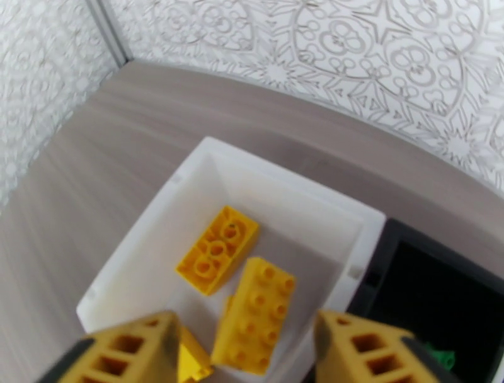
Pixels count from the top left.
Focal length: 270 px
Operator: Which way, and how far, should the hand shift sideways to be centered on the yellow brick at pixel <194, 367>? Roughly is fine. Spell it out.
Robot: left by four centimetres
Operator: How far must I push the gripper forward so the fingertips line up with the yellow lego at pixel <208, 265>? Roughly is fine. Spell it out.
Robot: nine centimetres
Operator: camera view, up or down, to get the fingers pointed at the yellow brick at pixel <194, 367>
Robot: down
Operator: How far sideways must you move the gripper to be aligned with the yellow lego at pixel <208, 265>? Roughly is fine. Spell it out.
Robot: left by three centimetres
